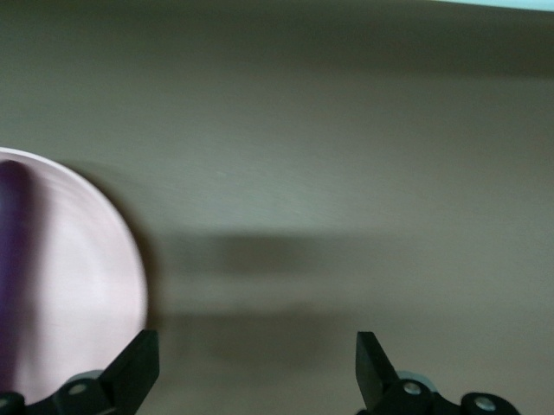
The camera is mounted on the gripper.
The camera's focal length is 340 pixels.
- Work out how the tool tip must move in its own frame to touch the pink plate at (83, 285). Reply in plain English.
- To touch the pink plate at (83, 285), the robot must shift its gripper 124 millimetres to the left, 6 millimetres up and 63 millimetres forward.
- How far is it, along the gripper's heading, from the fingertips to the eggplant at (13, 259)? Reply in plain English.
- The fingertips would draw even with the eggplant at (13, 259) after a forward move of 52 millimetres.
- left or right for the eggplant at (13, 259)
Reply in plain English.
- The lateral correction needed for the eggplant at (13, 259) is to the left.
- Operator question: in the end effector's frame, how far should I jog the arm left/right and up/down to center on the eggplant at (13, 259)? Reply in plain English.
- Aligning the claw with the eggplant at (13, 259) in the end effector's frame takes 162 millimetres to the left and 26 millimetres up.
